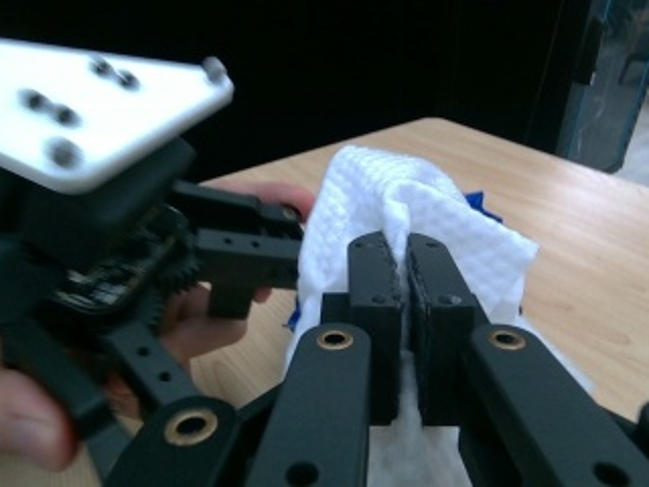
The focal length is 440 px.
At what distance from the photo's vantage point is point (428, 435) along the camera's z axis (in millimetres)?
80

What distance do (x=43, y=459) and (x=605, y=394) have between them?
0.272 m

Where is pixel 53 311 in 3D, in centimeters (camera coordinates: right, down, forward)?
(-7.7, 1.9, 13.1)

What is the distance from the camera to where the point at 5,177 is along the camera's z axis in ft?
0.344

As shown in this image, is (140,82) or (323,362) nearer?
(323,362)

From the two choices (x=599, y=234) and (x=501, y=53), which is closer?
(x=599, y=234)

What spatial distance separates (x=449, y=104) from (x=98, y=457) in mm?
1535

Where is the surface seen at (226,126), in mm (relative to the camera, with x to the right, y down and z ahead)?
(-244, -293, 1127)

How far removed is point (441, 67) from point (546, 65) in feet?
1.077

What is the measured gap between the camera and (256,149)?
1206 mm

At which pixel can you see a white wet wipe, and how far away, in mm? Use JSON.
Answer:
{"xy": [406, 197], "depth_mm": 106}

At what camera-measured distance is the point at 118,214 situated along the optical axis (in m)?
0.118

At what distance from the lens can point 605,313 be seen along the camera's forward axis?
0.301m

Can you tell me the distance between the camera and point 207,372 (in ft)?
0.932

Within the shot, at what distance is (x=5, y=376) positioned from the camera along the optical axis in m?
0.126

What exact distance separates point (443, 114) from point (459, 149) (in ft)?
3.339

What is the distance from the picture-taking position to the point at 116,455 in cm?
11.3

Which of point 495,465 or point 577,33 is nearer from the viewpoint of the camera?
point 495,465
